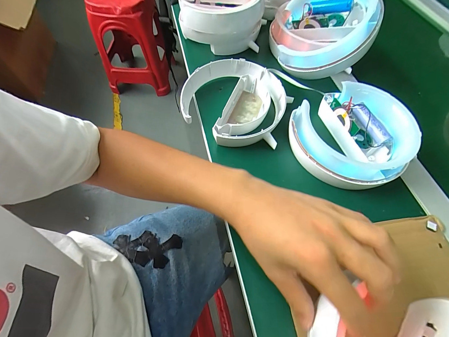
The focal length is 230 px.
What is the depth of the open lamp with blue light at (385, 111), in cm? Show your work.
Endpoints: (288, 135), (421, 135)
Physical size ≈ 17.4 cm
Apparent size = 421 - 288 = 133 px
Distance = focal length × physical size / apparent size = 230 × 17.4 / 133 = 30.1 cm
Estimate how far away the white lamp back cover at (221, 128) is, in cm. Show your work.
Endpoints: (179, 101), (292, 101)
Physical size ≈ 17.2 cm
Apparent size = 292 - 179 = 113 px
Distance = focal length × physical size / apparent size = 230 × 17.2 / 113 = 35.0 cm
